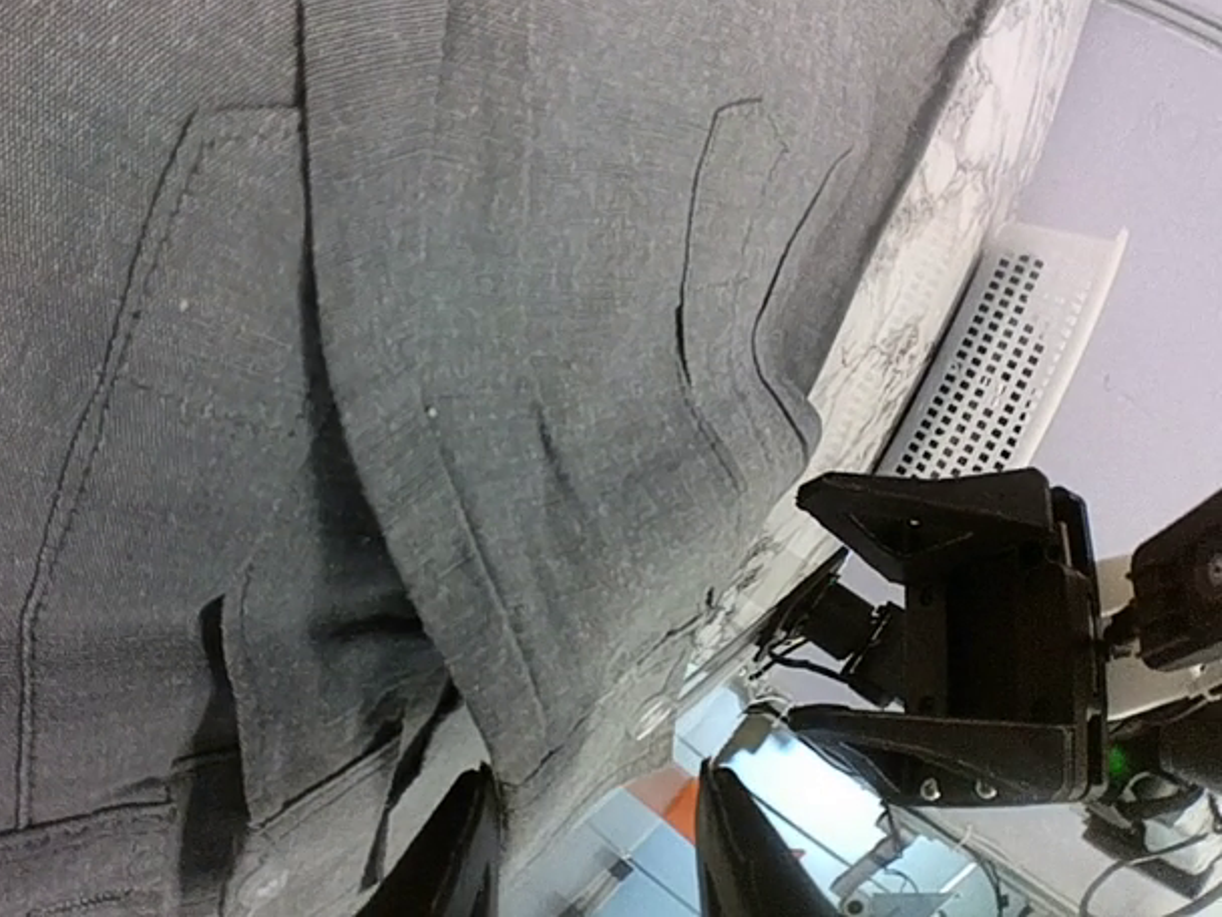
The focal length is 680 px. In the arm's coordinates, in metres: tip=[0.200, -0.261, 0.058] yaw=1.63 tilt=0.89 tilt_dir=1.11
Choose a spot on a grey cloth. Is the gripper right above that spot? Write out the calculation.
Grey cloth: at (479, 248)
Going straight down, the gripper lands at: (473, 689)
Gap right in the image ≈ 0.029 m
Gap up in the image ≈ 0.060 m
Image right, in the arm's axes = (cos(yaw), sin(yaw)) = (cos(1.63), sin(1.63)) = (-0.059, 0.998)
Image up, in the arm's axes = (-sin(yaw), cos(yaw)) = (-0.998, -0.059)
Move = gap right × image right + gap up × image up = 0.029 × (-0.059, 0.998) + 0.060 × (-0.998, -0.059) = (-0.062, 0.025) m
New position = tip + move = (0.200, -0.261) + (-0.062, 0.025) = (0.138, -0.236) m
Length of the move = √((-0.062)² + 0.025²) = 0.067 m
Lined up (within 0.02 m)? 0.067 ≥ 0.02, so no
